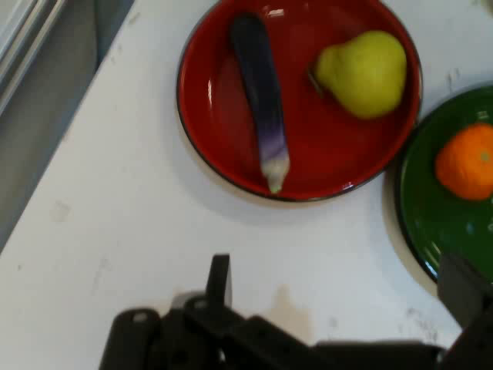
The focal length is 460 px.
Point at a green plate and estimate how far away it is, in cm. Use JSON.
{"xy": [430, 223], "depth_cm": 45.4}
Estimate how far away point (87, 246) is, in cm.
48.8
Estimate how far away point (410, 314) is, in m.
0.44
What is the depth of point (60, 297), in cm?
47.8
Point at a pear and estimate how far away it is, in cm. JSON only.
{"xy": [364, 72], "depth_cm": 43.0}
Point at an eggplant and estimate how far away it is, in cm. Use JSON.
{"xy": [260, 92], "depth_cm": 46.8}
